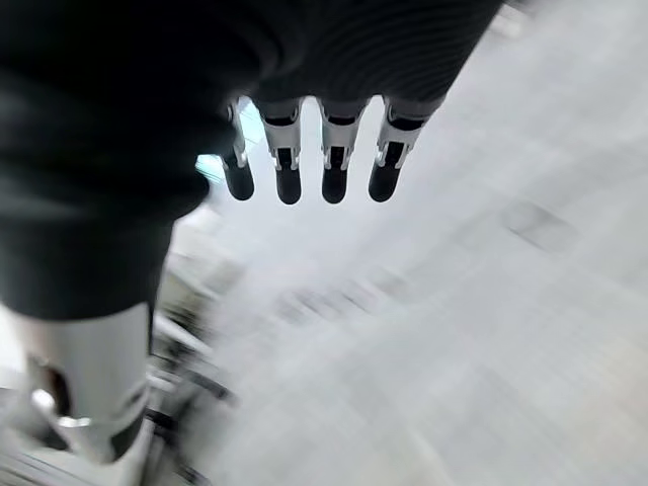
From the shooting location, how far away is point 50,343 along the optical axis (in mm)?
77

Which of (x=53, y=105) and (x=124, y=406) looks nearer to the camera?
(x=53, y=105)

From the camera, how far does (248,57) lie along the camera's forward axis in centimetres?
5.1

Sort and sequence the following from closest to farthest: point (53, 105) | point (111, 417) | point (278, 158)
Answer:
point (53, 105) → point (111, 417) → point (278, 158)

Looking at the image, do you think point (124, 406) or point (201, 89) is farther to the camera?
point (124, 406)

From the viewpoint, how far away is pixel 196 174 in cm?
6.2

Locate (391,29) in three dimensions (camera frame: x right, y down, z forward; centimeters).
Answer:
(1.5, -4.2, 5.9)

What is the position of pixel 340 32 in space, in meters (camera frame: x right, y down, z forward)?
(0.006, -0.041, 0.058)

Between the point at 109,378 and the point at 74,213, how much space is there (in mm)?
60

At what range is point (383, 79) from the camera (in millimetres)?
72

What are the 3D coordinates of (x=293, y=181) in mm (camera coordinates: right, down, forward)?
(-9, -44, 184)

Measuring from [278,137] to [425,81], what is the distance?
7.7cm

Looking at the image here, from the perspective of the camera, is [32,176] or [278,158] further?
[278,158]

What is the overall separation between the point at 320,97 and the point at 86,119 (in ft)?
0.167

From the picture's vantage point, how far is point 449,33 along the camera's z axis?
2.42 inches

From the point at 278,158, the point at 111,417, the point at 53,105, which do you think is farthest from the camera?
the point at 278,158

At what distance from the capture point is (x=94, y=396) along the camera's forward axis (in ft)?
0.310

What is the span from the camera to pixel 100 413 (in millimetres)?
100

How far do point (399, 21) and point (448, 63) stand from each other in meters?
0.019

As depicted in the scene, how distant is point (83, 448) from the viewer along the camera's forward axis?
111 mm

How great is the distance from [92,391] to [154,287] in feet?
0.131

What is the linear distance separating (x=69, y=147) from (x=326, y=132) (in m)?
0.107

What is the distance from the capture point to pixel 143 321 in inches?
3.43
